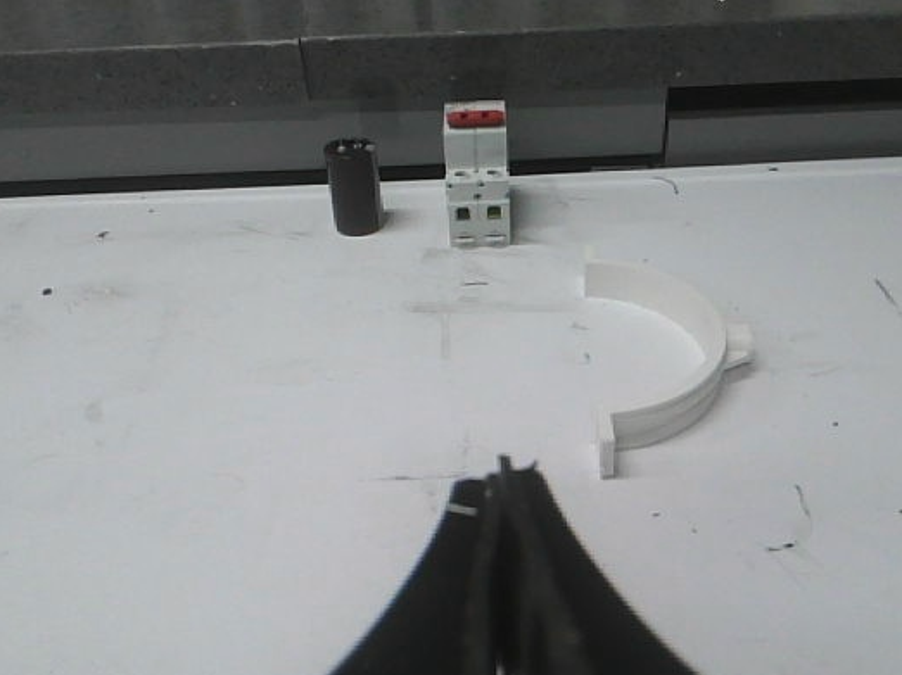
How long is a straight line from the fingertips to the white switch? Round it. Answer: 0.37 metres.
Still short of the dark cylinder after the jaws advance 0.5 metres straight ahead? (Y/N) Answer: N.
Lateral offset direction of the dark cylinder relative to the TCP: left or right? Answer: Left.
